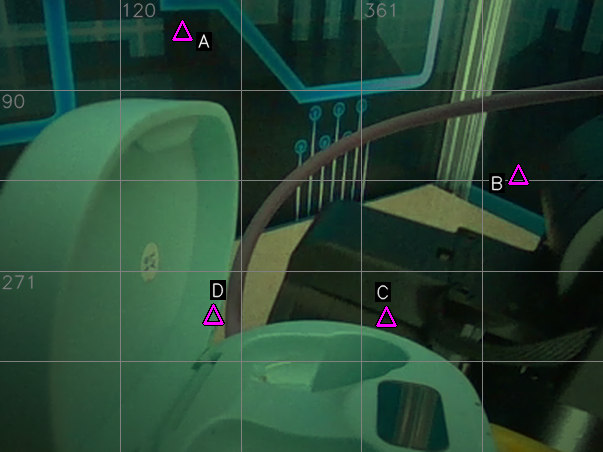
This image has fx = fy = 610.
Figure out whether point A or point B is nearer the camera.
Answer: point A
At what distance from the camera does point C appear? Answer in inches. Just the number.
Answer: 7.4
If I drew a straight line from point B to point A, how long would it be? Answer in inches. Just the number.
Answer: 19.8
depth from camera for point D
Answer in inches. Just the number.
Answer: 3.8
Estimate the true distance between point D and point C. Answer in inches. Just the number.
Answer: 4.0
